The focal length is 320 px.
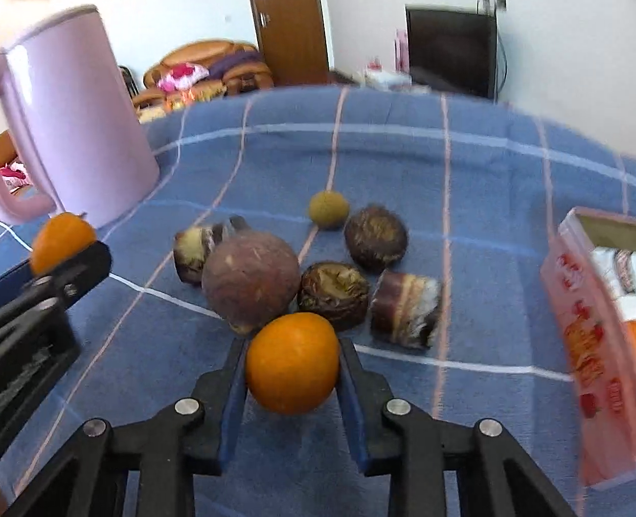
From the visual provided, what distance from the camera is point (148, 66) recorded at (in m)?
3.02

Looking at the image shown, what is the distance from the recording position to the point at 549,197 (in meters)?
0.20

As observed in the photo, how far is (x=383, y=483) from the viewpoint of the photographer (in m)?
0.10

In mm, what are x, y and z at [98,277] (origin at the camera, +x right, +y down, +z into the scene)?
(-95, 8, 113)

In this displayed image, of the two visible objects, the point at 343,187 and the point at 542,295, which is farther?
the point at 343,187

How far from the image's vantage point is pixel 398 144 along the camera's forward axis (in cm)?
23.1

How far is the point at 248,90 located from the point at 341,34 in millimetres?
1421

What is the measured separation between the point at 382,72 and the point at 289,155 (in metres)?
2.04

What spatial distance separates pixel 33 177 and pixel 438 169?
35.4 centimetres

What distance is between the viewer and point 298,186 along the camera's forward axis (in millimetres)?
244

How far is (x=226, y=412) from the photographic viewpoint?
74 millimetres

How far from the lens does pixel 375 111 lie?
0.24 metres

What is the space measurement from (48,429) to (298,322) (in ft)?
0.52

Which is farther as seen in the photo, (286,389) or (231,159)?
(231,159)

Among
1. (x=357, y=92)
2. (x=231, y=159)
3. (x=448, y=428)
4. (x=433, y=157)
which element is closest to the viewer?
(x=448, y=428)

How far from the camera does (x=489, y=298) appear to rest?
160mm

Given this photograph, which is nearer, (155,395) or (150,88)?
(155,395)

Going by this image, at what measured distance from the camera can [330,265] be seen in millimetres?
160

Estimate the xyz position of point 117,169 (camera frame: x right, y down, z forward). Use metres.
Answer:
(-0.187, -0.086, 0.244)

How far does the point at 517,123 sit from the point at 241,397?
0.28 meters

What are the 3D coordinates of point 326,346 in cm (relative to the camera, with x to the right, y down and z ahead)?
(0.3, 3.0, 10.3)

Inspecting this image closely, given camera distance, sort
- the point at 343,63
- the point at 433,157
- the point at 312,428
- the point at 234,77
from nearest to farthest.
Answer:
the point at 312,428 < the point at 433,157 < the point at 234,77 < the point at 343,63

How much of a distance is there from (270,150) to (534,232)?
22.7cm
